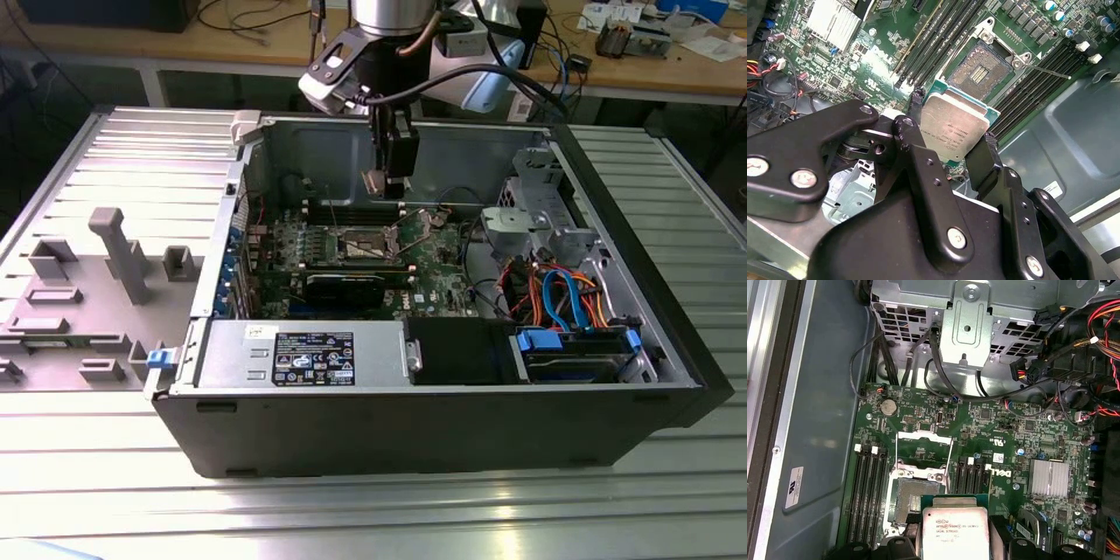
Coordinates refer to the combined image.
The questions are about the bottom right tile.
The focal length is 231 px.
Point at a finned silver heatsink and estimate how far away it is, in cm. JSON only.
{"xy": [1050, 478], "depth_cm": 27.7}
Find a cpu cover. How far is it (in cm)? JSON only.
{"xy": [924, 436], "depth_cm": 29.1}
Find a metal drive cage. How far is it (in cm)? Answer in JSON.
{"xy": [971, 324], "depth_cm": 21.9}
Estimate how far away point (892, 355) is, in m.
0.315
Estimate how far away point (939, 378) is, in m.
0.309
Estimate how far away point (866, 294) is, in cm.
25.2
